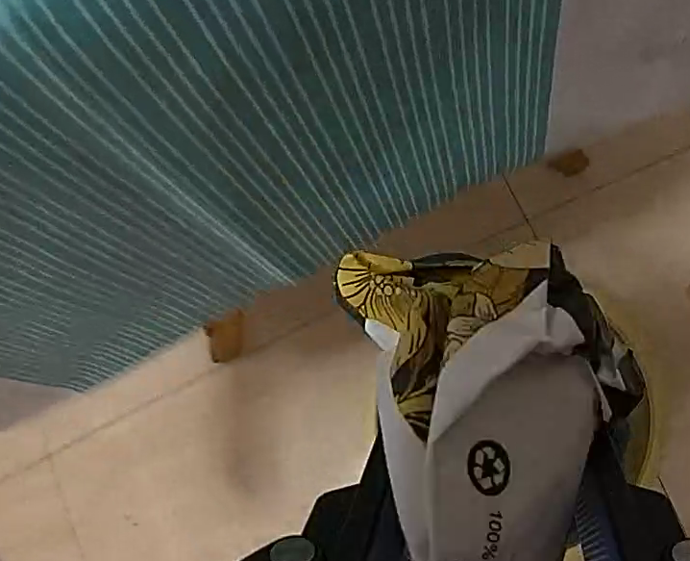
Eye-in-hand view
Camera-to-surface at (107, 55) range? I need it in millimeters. 105
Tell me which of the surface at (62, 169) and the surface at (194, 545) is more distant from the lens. surface at (194, 545)
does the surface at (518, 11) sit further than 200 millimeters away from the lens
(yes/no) no
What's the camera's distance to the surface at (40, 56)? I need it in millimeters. 97
